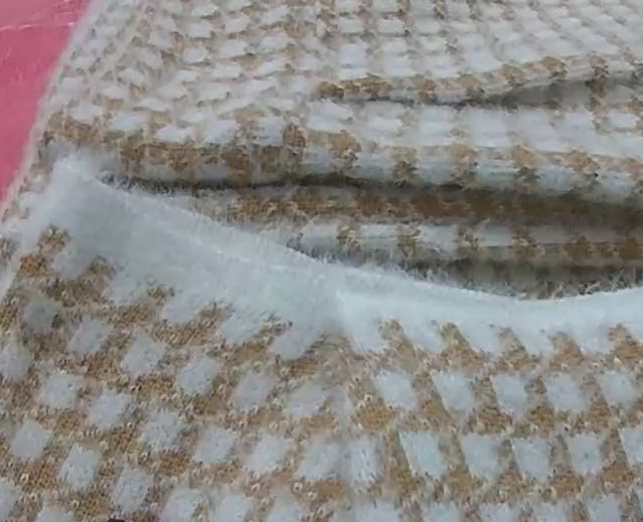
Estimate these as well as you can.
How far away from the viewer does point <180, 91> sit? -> The depth is 15.8 centimeters.
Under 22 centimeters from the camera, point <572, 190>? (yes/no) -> yes
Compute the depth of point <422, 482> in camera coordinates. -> Somewhere near 9.7 centimeters.
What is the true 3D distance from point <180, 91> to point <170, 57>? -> I get 2.2 centimeters.
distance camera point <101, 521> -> Point <101, 521> sits about 9.9 centimeters away.
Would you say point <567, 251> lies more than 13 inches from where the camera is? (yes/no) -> no
